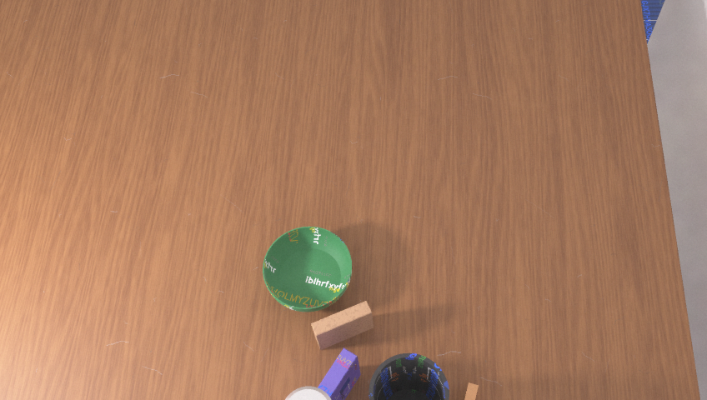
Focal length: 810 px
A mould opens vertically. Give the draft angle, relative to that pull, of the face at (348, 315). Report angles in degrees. 90°
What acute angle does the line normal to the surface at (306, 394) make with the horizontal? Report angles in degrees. 90°
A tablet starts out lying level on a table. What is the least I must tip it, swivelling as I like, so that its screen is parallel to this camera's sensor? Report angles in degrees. 28°
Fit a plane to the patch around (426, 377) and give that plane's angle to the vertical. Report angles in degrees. 3°
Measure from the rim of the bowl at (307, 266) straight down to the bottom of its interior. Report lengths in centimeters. 3 centimetres
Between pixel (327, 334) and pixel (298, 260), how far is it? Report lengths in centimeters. 12 centimetres
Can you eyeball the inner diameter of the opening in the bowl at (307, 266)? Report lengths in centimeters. 10 centimetres
